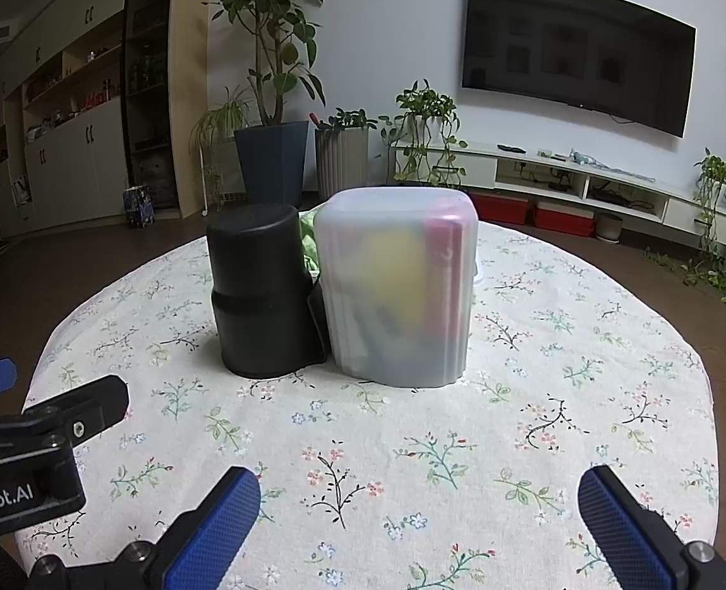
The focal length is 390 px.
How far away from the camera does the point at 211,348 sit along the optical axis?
318mm

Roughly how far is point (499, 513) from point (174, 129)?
258.9cm

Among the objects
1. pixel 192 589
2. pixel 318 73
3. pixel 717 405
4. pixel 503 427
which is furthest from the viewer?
pixel 318 73

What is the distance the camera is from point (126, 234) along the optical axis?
2227mm

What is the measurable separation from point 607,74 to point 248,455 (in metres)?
2.34

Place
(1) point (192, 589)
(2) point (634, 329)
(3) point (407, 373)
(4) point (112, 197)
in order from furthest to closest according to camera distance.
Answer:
(4) point (112, 197), (2) point (634, 329), (3) point (407, 373), (1) point (192, 589)

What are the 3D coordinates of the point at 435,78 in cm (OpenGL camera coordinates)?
(34.8, 122.2, -189.6)

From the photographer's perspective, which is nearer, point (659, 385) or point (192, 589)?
point (192, 589)

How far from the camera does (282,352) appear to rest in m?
0.28

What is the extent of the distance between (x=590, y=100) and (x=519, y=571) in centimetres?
227.3

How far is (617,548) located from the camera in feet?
0.19

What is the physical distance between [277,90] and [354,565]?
83.51 inches

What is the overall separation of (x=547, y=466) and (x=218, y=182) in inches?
102.25

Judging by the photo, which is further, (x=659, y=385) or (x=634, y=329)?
(x=634, y=329)

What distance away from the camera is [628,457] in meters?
0.19

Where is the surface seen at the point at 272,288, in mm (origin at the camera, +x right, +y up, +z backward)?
(-62, 6, -259)

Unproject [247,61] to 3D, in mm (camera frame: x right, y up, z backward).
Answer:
(-774, 1505, -2076)

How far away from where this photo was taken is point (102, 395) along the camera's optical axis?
11.6 centimetres

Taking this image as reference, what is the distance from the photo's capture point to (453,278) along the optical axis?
23.3cm

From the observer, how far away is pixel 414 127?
5.912 ft

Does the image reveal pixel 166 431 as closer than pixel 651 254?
Yes

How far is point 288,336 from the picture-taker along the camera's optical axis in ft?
0.90

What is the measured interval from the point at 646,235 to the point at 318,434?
233.2cm
